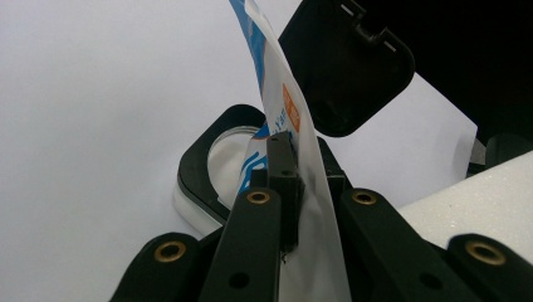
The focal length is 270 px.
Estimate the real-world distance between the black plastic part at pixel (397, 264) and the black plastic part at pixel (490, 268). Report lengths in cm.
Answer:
2.4
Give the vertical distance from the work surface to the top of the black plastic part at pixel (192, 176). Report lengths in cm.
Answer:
8.2
